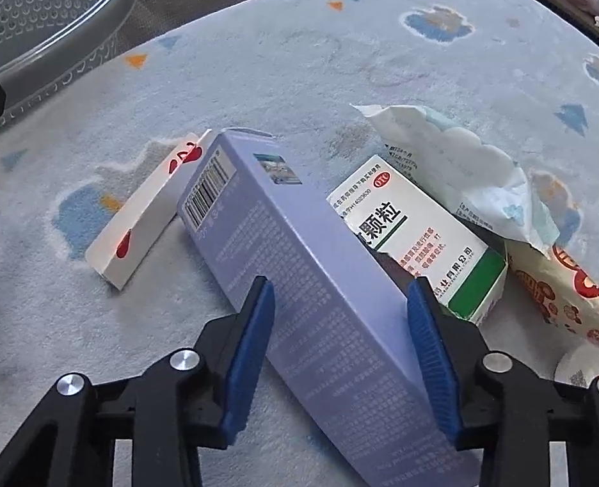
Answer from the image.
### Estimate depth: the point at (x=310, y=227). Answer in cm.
12.5cm

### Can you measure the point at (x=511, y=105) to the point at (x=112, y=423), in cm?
30.5cm

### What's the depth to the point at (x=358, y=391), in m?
0.112m

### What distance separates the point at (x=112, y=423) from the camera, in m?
0.071m

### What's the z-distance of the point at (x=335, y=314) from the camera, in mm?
113mm

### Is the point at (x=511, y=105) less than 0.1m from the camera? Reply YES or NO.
NO

